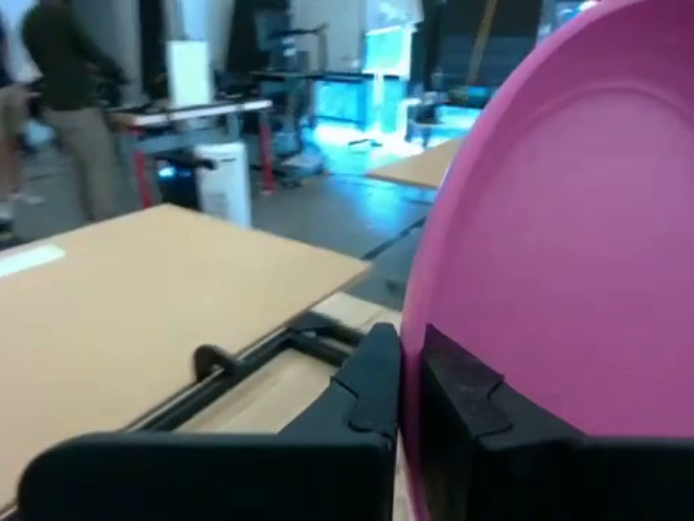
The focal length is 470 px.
<question>Where along the depth axis is the spot at pixel (360, 361), counting from the camera, in feet?</question>
<answer>0.3 feet</answer>
<question>Where along the depth axis is the spot at pixel (161, 93), counting from the camera?
[a] 11.2 feet [b] 17.4 feet [c] 7.2 feet [d] 4.6 feet</question>
<answer>[a]</answer>
<question>Where along the depth axis is the spot at pixel (547, 136), counting from the camera?
[a] 1.2 feet [b] 2.1 feet [c] 0.7 feet [d] 0.4 feet</question>
<answer>[d]</answer>
<question>Where along the depth axis is the spot at pixel (217, 158), counting from the camera?
[a] 2.6 feet [b] 9.8 feet [c] 5.0 feet</question>
<answer>[c]</answer>
<question>Where along the depth axis is the spot at pixel (123, 170), counting from the camera?
[a] 10.6 feet [b] 19.5 feet</question>
<answer>[a]</answer>
<question>Where along the depth axis is the spot at pixel (347, 213), counting from the camera?
[a] 7.0 feet [b] 2.4 feet [c] 11.9 feet [d] 4.1 feet</question>
<answer>[c]</answer>
<question>the camera and the spot at pixel (42, 501) more than 0.06 feet apart?
[a] Yes [b] No</question>
<answer>[a]</answer>
